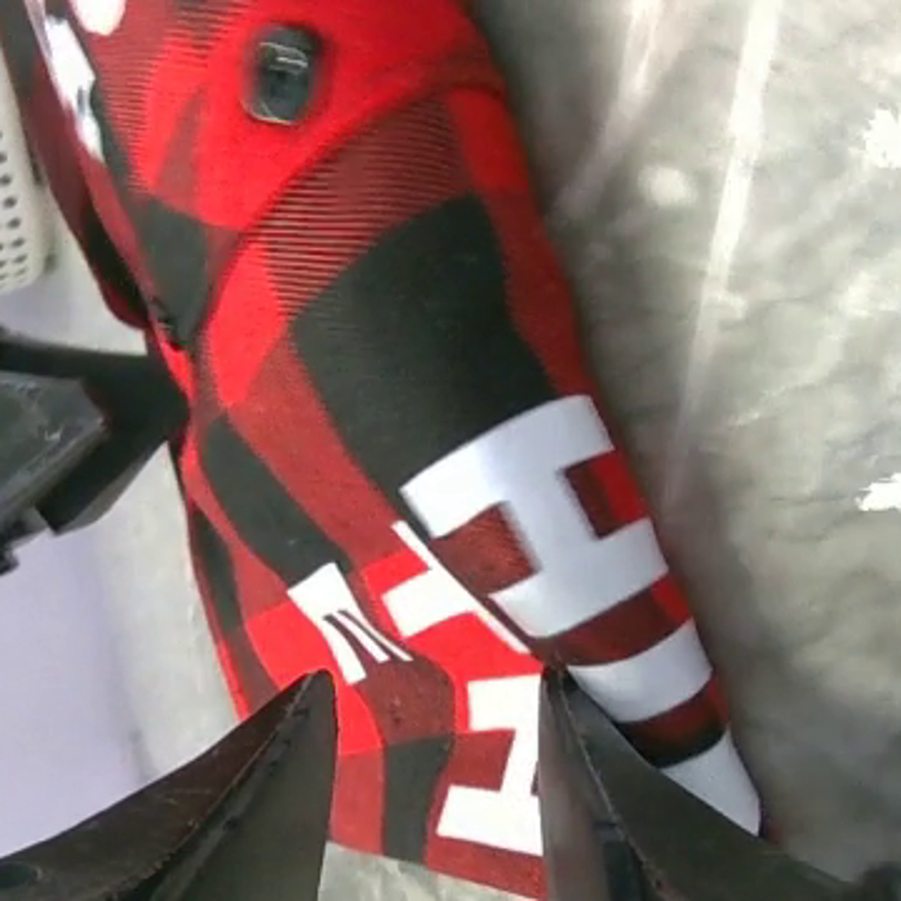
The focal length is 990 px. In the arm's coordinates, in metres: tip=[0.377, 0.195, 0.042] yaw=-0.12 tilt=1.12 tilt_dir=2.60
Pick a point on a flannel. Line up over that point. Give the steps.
Flannel: at (416, 516)
Where the gripper would land: (518, 671)
Gap right in the picture: about -0.003 m
Gap up in the picture: about 0.029 m
Picture right, in the arm's axes = (cos(yaw), sin(yaw)) = (cos(-0.12), sin(-0.12)) = (0.993, -0.120)
Picture up, in the arm's axes = (-sin(yaw), cos(yaw)) = (0.120, 0.993)
Move = gap right * picture right + gap up * picture up = -0.003 * (0.993, -0.120) + 0.029 * (0.120, 0.993) = (0.001, 0.029) m
Goal = tip + move = (0.377, 0.195) + (0.001, 0.029) = (0.378, 0.224) m
Length of the move = sqrt(0.001^2 + 0.029^2) = 0.029 m
Lined up before the move (within 0.02 m)? 0.029 >= 0.02, so no
